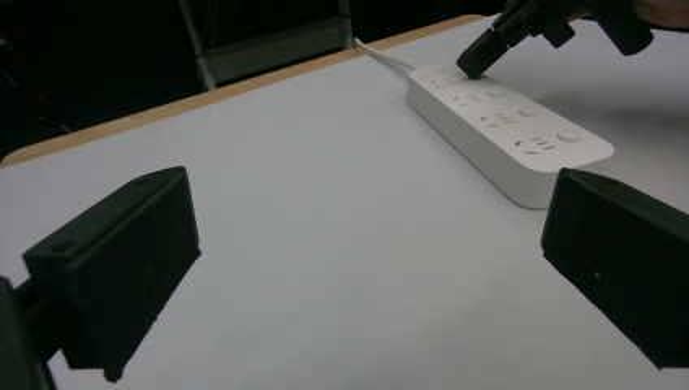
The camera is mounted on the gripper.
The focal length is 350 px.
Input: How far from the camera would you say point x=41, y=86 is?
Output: 153.1 centimeters
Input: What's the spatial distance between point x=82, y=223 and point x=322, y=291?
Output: 15.8 centimeters
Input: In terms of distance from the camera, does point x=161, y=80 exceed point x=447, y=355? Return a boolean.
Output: True
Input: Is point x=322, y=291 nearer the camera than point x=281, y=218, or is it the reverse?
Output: Point x=322, y=291
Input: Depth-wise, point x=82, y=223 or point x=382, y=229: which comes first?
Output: Point x=82, y=223
